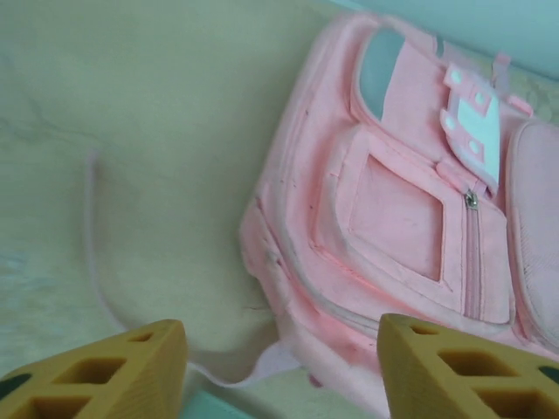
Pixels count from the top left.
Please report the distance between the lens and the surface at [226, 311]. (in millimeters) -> about 240 mm
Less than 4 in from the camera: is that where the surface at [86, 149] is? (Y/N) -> N
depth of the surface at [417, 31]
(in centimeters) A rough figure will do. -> about 32 cm
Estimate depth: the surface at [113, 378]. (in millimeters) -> about 63 mm
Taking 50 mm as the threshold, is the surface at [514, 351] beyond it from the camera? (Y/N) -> Y
